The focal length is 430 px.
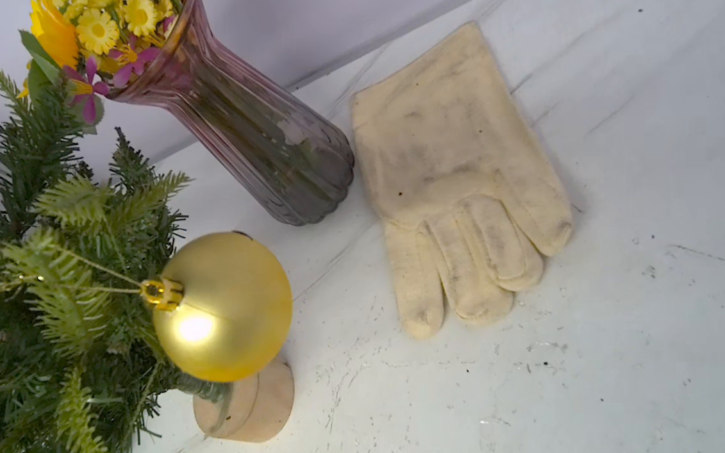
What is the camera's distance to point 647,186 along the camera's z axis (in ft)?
1.007

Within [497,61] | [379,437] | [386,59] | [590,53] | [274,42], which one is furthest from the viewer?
[274,42]

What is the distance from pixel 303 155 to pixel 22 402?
0.266 metres

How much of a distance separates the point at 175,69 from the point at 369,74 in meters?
0.249

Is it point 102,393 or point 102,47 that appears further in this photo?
point 102,47

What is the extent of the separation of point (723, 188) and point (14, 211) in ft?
1.323

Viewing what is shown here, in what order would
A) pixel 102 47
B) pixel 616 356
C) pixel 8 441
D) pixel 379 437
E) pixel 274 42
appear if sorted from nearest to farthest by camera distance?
1. pixel 8 441
2. pixel 102 47
3. pixel 616 356
4. pixel 379 437
5. pixel 274 42

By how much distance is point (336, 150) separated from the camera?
1.320 ft

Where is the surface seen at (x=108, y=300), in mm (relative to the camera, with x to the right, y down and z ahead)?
(-111, 30, 170)

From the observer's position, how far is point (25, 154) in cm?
21.5

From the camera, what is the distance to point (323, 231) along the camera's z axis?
42.2 centimetres

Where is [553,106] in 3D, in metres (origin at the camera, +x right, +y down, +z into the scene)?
(0.138, -0.084, 0.359)

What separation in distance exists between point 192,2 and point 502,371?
0.980 ft

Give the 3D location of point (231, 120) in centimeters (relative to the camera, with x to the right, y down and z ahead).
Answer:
(-10.4, -7.8, 33.0)

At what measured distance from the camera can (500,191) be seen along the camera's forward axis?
33.9 centimetres

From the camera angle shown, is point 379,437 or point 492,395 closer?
point 492,395

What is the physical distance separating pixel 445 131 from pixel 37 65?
30.5 centimetres

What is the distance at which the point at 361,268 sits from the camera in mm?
385

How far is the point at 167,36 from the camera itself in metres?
0.265

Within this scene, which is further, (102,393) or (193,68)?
(193,68)

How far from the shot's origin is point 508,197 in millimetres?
333

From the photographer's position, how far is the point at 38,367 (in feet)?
0.528

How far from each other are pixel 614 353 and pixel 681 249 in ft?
0.221
